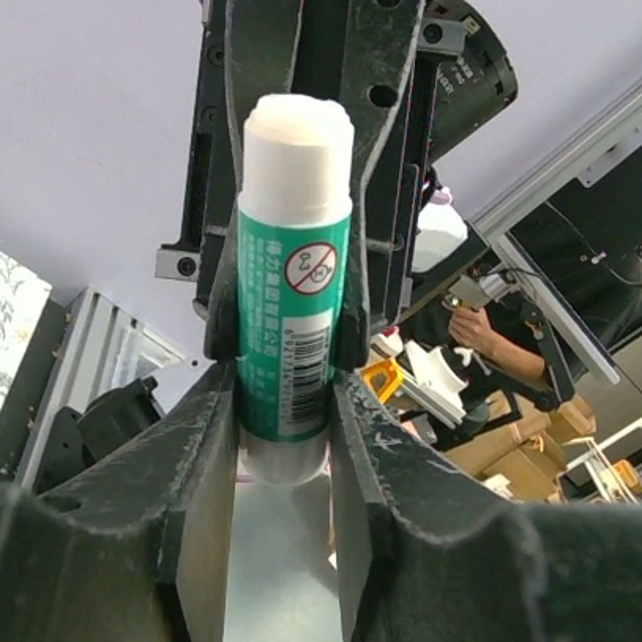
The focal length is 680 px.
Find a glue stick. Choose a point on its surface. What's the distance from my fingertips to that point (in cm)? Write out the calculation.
Where the fingertips would meet: pixel (281, 378), depth ≈ 14.9 cm
Glue stick: pixel (295, 207), depth ≈ 10.8 cm
Forward = object depth − fingertip depth = 10.8 − 14.9 = -4.1 cm
Right of the fingertips ≈ 0.3 cm
Down from the fingertips ≈ -3.2 cm
Distance = √(forward² + right² + down²) = √((-4.1)² + 0.3² + (-3.2)²) = 5.2 cm
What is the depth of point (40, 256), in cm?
83.3
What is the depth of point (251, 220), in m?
0.112
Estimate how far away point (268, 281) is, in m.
0.116
